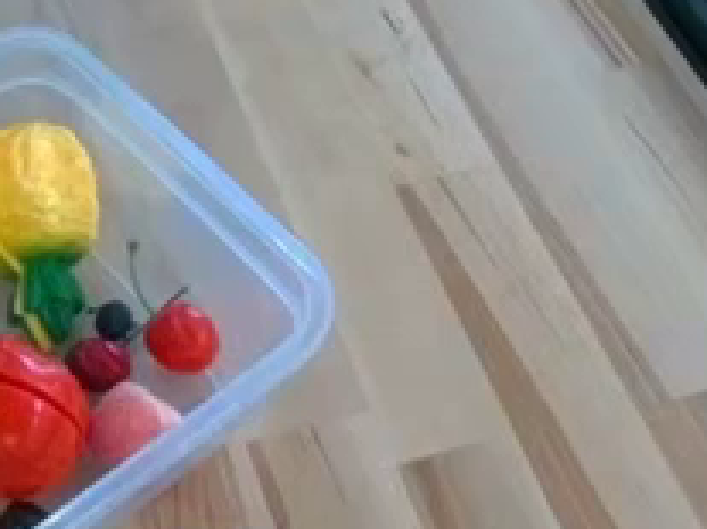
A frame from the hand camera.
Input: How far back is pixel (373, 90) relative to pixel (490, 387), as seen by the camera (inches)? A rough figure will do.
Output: 3 in
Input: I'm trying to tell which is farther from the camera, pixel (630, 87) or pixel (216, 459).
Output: pixel (630, 87)
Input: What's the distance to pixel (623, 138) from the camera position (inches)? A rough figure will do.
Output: 19 in
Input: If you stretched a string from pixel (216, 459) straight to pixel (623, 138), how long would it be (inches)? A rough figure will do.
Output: 8 in
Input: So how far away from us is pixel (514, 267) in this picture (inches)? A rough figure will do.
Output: 17 in
